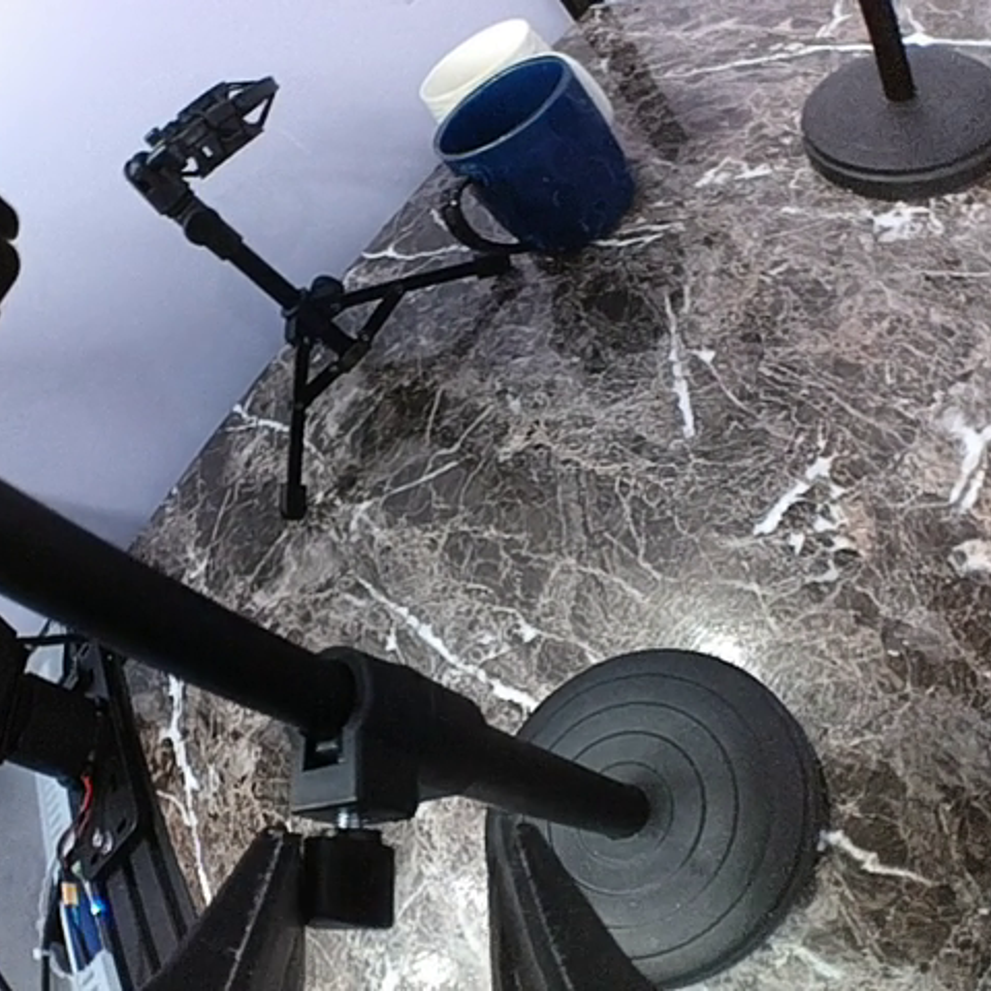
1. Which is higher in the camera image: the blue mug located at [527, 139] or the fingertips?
In the camera image, the blue mug located at [527, 139] appears higher than the fingertips.
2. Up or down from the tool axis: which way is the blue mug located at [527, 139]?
It's up in the gripper's frame.
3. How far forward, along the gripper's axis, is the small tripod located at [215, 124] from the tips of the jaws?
Roughly 0.358 m.
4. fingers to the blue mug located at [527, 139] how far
0.322 m away.
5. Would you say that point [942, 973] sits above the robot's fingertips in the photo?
No.
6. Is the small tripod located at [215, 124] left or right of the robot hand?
Easy: left.
